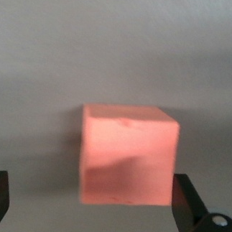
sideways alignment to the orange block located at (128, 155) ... 2 cm right.
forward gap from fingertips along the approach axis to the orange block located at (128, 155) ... 2 cm.
